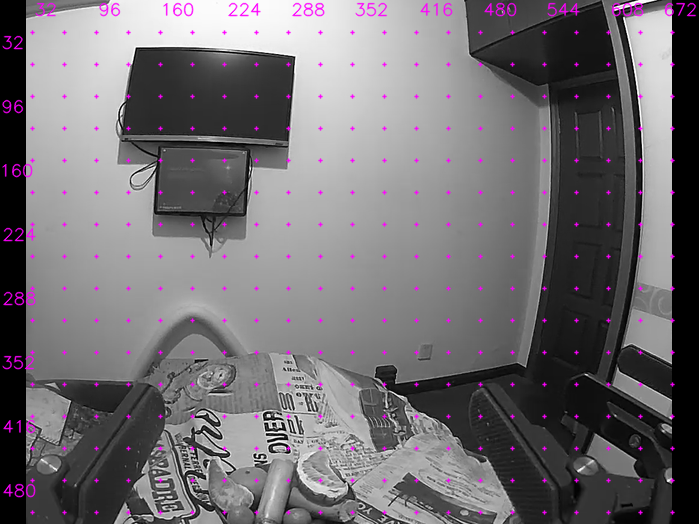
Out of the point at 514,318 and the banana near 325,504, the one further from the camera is the point at 514,318.
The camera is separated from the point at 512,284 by 2.29 metres.
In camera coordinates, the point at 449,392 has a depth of 2.13 metres.
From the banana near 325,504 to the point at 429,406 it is 1.69 metres.
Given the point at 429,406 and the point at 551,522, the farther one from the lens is the point at 429,406.
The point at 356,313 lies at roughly 1.87 metres from the camera.
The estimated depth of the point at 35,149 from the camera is 1.16 metres.
